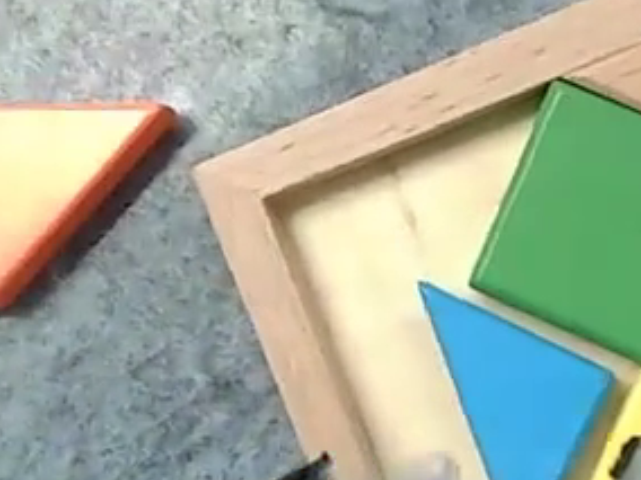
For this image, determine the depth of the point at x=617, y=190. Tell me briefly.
Estimated at 15.6 centimetres.
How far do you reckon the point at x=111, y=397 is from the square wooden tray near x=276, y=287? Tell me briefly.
roughly 4.0 centimetres
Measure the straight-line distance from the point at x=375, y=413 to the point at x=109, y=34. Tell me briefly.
It's about 8.1 centimetres.
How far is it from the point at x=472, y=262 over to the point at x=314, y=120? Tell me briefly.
Roughly 3.5 centimetres in a straight line.
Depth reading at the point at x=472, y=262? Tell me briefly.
16.8 centimetres from the camera.
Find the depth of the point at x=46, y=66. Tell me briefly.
Its depth is about 19.0 centimetres.
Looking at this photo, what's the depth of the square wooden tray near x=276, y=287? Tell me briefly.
About 16.9 centimetres from the camera.
